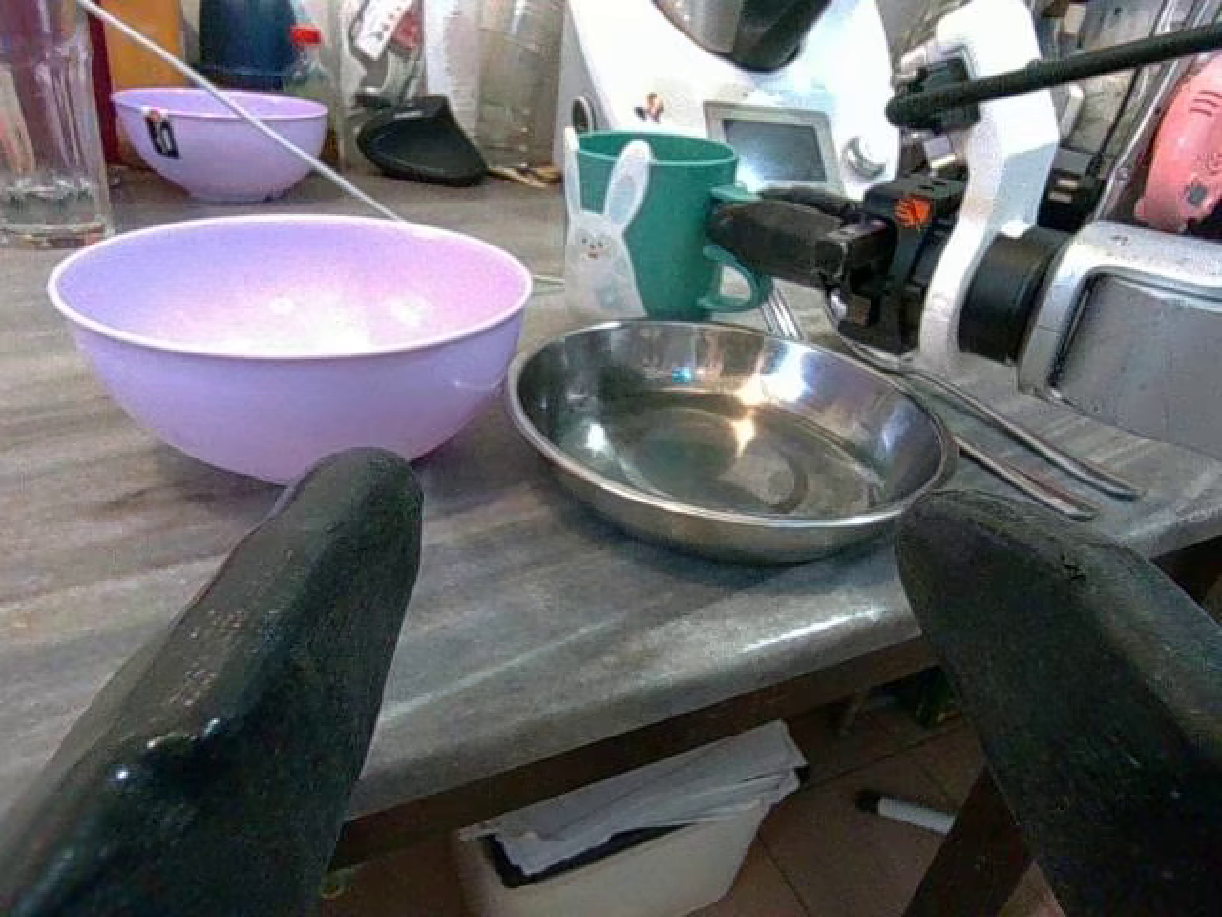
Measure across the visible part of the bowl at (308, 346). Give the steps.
Real span ≈ 12.0 cm
Opposite edges: (87, 355), (518, 339)
Apparent span = √((518 − 87)² + (355 − 339)²) = 431 px
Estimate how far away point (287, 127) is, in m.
0.547
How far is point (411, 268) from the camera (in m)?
0.311
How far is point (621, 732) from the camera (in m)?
0.206
